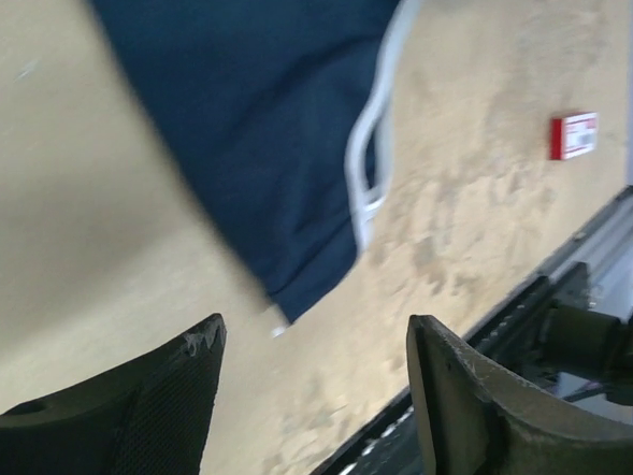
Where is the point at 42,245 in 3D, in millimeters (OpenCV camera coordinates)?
(-97, 3, 170)

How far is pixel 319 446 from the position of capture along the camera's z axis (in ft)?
0.90

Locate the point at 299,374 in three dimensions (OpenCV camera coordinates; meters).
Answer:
(-0.009, 0.076, 0.256)

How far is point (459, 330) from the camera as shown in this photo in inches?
14.01

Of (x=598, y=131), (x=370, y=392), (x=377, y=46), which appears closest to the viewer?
(x=377, y=46)

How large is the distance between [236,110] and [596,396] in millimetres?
398

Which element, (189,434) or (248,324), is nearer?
(189,434)

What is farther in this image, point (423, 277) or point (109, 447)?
point (423, 277)

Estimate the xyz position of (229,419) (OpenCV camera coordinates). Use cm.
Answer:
(-4.3, 9.1, 23.1)

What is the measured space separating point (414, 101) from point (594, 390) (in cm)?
30.8

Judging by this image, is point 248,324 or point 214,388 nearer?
point 214,388

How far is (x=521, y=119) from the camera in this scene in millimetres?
371

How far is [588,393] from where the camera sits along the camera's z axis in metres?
0.40

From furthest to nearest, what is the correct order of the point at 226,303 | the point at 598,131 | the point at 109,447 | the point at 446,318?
the point at 598,131
the point at 446,318
the point at 226,303
the point at 109,447

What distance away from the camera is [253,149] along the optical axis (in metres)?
0.21

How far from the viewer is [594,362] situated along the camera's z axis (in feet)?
1.23

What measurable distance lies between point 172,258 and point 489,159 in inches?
10.01

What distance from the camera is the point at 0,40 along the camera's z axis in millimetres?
156

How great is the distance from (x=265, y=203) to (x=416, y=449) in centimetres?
22.9

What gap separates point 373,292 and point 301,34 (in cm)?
15.2

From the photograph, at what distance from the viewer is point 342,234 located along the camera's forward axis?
248 millimetres

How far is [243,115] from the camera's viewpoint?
204mm

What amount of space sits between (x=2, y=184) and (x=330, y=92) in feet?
0.47
